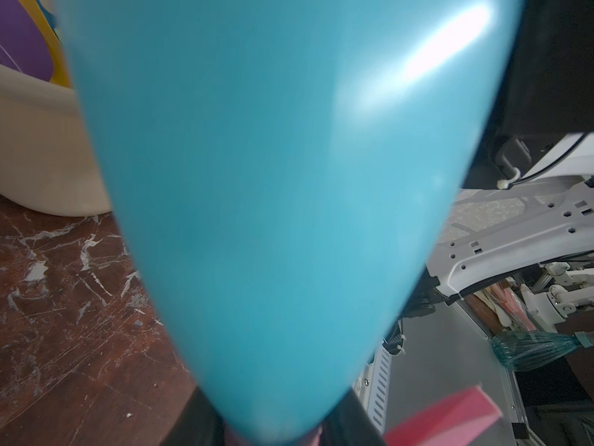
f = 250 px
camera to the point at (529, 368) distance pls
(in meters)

approx. 0.759m

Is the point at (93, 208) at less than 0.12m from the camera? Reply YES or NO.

NO

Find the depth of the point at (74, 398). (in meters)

approx. 0.201m

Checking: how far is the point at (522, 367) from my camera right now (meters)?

approx. 0.767m

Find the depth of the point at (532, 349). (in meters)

approx. 0.745m

